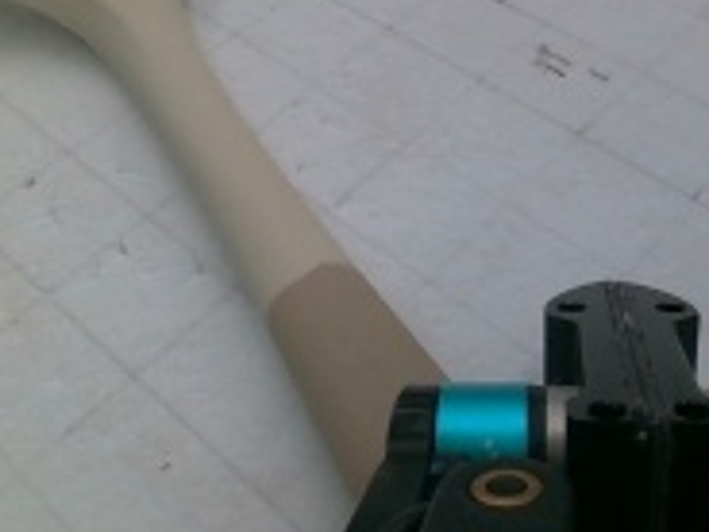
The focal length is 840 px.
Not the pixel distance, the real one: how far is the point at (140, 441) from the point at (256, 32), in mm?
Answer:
Best guess: 86 millimeters.
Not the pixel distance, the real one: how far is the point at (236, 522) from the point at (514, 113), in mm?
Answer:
Best guess: 83 millimeters.
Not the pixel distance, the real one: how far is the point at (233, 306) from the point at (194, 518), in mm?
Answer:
Best guess: 34 millimeters.
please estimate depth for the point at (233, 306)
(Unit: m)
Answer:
Roughly 0.137 meters from the viewpoint.
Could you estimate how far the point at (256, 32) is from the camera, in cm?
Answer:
Looks like 17.5 centimeters.
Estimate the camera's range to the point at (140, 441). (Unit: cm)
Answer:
About 12.7 centimeters from the camera.
